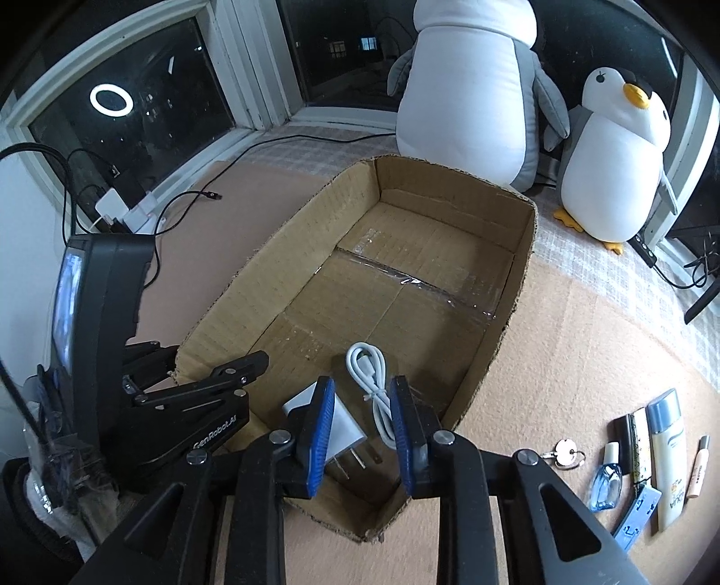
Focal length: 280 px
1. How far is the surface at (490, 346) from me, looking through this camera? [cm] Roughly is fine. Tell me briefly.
Approximately 15 cm.
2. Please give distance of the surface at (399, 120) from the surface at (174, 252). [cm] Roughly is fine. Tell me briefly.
Best guess: 34 cm.
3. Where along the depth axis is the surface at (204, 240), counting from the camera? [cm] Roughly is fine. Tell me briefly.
Around 31 cm.
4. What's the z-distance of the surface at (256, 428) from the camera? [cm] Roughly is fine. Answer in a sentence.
The depth is 17 cm.
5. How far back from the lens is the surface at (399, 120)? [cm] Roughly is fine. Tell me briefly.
Estimated at 27 cm.
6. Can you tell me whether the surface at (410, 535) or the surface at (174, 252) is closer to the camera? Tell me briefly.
the surface at (410, 535)
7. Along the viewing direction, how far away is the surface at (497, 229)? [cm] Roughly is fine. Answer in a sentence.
Its depth is about 23 cm.
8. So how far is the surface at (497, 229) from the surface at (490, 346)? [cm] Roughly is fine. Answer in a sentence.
I'd say 13 cm.
